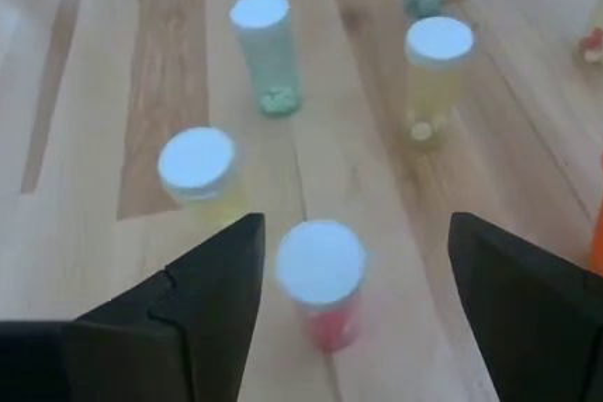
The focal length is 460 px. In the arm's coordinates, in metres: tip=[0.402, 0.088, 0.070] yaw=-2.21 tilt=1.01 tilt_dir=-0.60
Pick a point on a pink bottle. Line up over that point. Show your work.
Pink bottle: at (321, 283)
Going straight down, the gripper lands at: (357, 269)
Offset right in the image ~ -0.011 m
Offset up in the image ~ -0.004 m
Image right, in the arm's axes = (cos(yaw), sin(yaw)) = (cos(-2.21), sin(-2.21)) = (-0.597, -0.803)
Image up, in the arm's axes = (-sin(yaw), cos(yaw)) = (0.803, -0.597)
Move = offset right * image right + offset up * image up = -0.011 * (-0.597, -0.803) + (-0.004) * (0.803, -0.597) = (0.003, 0.011) m
Target = tip + move = (0.402, 0.088) + (0.003, 0.011) = (0.405, 0.099) m
Distance to move = sqrt(0.003**2 + 0.011**2) = 0.011 m
Lined up before moving (within 0.02 m)? 0.011 < 0.02, so yes
